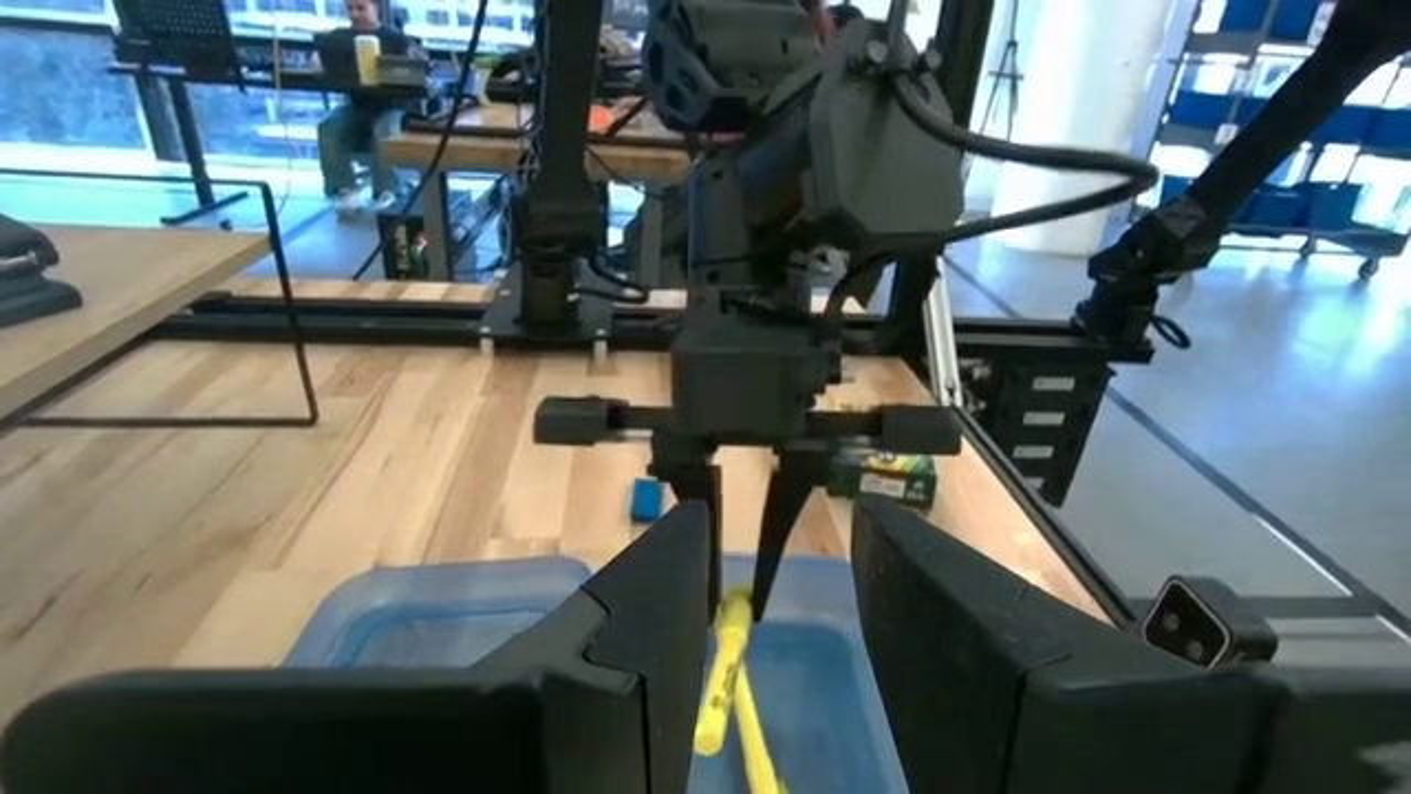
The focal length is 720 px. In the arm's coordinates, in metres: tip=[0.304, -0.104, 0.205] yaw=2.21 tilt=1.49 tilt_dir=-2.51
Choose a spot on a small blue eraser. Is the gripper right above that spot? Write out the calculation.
Small blue eraser: pixel (644, 499)
Where the gripper would land: below the picture
Error right in the picture ~ -0.038 m
Error up in the picture ~ 0.318 m
Picture right, in the arm's axes = (cos(yaw), sin(yaw)) = (cos(2.21), sin(2.21)) = (-0.597, 0.803)
Picture up, in the arm's axes = (-sin(yaw), cos(yaw)) = (-0.803, -0.597)
Move = error right * picture right + error up * picture up = -0.038 * (-0.597, 0.803) + 0.318 * (-0.803, -0.597) = (-0.233, -0.220) m
Target = tip + move = (0.304, -0.104) + (-0.233, -0.220) = (0.071, -0.324) m
Length of the move = sqrt((-0.233)**2 + (-0.220)**2) = 0.320 m
Lined up (within 0.02 m)? 0.320 >= 0.02, so no
